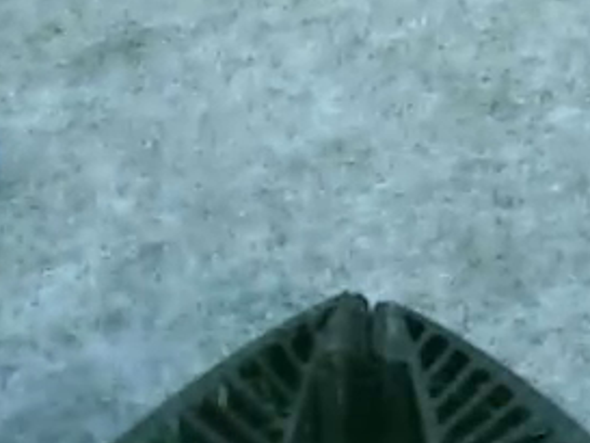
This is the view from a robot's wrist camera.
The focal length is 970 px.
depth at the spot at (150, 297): 165 millimetres
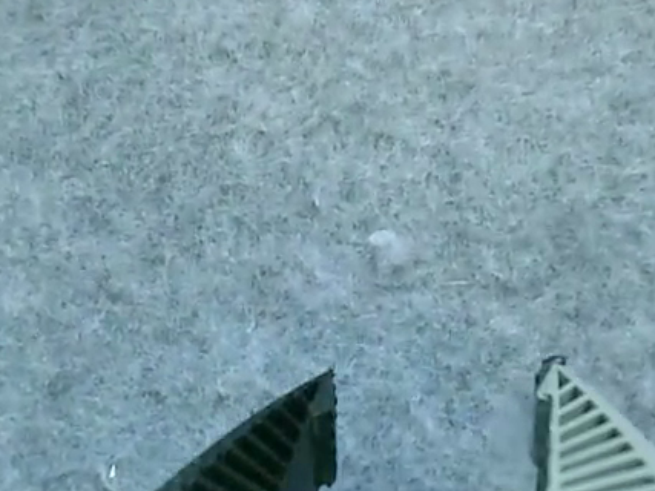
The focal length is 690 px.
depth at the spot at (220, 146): 173 millimetres
